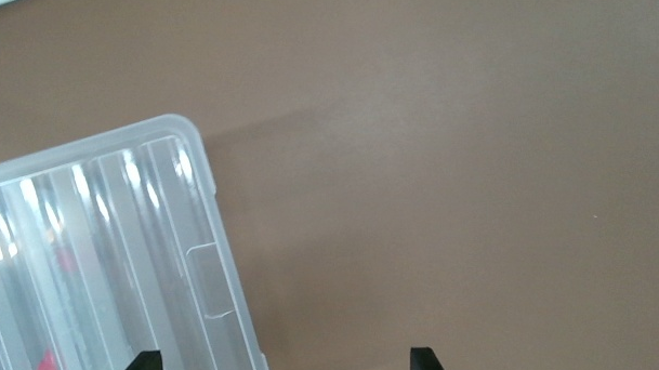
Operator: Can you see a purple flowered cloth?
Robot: No
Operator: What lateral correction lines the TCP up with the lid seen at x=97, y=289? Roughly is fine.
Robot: 24cm left
